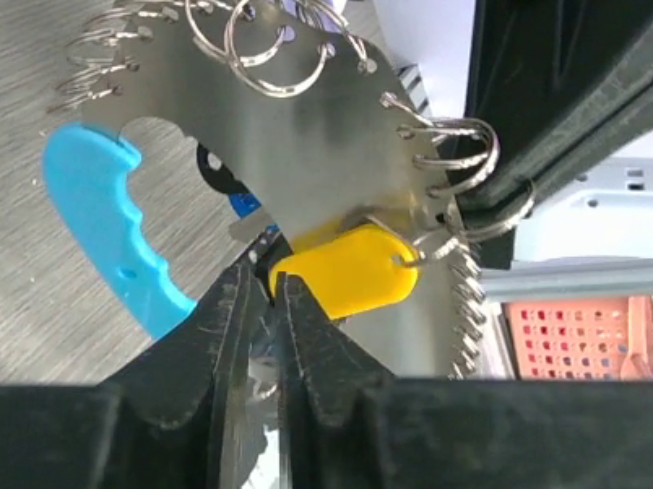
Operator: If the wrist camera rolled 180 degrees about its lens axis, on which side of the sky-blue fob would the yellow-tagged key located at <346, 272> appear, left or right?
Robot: left
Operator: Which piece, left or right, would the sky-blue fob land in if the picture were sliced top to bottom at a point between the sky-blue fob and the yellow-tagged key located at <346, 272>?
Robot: left
